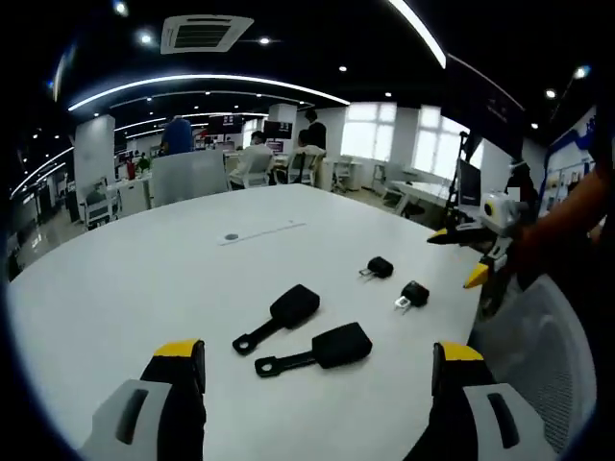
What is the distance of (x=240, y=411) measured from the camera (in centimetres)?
16.3

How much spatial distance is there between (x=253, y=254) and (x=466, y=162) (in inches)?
38.92

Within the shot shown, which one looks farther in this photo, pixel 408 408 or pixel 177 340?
pixel 177 340

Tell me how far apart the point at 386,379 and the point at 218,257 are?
1.384 ft

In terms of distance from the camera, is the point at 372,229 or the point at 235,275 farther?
the point at 372,229

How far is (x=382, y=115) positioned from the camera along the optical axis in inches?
152.10

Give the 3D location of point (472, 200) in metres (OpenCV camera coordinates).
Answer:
(0.791, -0.233, 0.808)

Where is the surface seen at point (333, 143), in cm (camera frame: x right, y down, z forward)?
(43.3, -279.3, 507.4)

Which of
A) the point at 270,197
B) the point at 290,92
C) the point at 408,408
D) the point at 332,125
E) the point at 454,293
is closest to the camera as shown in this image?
the point at 408,408

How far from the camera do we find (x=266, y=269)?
420mm

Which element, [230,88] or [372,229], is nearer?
[372,229]

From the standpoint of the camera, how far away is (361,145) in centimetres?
448.5

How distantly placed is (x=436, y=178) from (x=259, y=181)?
328.5 cm

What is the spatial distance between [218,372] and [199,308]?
0.429 feet

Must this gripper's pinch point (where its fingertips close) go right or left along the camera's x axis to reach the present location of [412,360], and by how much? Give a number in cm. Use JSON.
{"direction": "right", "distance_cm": 13.5}

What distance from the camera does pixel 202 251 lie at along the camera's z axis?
1.500 ft

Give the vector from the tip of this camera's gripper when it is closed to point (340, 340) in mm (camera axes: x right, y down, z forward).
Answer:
(26, 66, 130)

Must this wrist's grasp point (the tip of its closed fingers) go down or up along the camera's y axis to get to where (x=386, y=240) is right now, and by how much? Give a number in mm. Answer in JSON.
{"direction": "up", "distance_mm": 74}

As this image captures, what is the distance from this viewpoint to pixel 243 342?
9.86 inches

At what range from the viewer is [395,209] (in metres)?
2.307

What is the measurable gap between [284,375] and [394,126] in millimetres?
4851

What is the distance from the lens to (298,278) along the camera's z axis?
0.406 meters

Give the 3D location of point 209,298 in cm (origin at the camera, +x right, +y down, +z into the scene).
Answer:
(-19.7, 9.5, 32.2)

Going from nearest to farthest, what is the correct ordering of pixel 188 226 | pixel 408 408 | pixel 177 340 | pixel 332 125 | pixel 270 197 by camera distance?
pixel 408 408 < pixel 177 340 < pixel 188 226 < pixel 270 197 < pixel 332 125

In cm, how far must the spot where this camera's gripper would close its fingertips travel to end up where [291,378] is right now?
15.3

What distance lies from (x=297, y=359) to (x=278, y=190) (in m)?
0.939

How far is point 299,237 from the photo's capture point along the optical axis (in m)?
0.568
